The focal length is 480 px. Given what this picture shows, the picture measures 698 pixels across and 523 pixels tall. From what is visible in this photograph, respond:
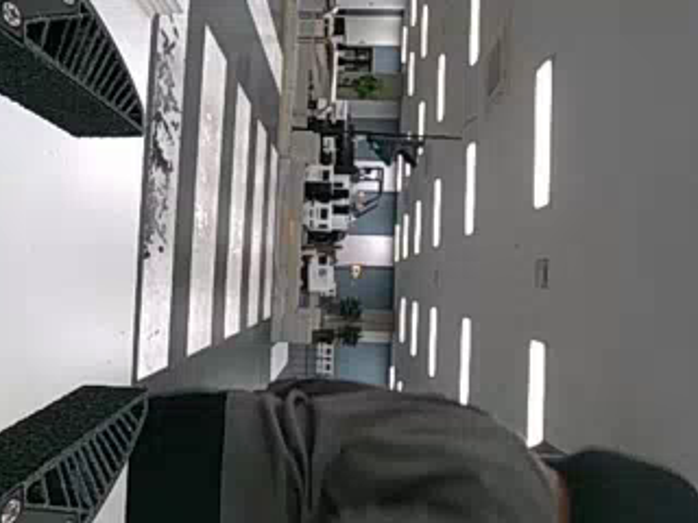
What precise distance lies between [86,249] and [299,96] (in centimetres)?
712.1

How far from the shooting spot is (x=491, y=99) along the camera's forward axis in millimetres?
5839

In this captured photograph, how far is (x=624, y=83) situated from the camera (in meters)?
3.046

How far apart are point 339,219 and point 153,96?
7671mm

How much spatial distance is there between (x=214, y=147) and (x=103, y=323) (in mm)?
3127

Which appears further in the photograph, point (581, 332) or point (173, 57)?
point (581, 332)

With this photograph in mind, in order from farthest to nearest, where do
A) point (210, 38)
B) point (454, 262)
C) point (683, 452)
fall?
1. point (454, 262)
2. point (210, 38)
3. point (683, 452)

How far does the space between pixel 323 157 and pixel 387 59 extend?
2.377 metres

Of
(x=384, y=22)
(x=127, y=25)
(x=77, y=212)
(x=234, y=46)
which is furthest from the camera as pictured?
(x=384, y=22)

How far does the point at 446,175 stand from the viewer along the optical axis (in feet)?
26.809

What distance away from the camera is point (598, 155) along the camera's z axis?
10.888 feet

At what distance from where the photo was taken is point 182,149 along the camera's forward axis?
9.152 ft

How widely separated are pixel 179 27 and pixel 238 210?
1.828 metres

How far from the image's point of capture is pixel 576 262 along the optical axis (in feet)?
11.628

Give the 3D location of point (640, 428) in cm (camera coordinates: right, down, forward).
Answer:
(162.2, 93.4, 273.1)

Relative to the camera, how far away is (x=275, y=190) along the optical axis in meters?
6.241

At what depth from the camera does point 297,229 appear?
24.743 ft

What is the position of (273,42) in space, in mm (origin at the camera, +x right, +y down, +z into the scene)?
(-912, -2642, 5630)

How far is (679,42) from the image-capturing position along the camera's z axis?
256.4 centimetres

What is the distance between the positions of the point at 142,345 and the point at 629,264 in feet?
9.206

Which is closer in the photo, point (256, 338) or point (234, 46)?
point (234, 46)

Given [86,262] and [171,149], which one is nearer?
[86,262]

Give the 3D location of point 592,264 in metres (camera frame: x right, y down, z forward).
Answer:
(1.659, 0.022, 3.333)
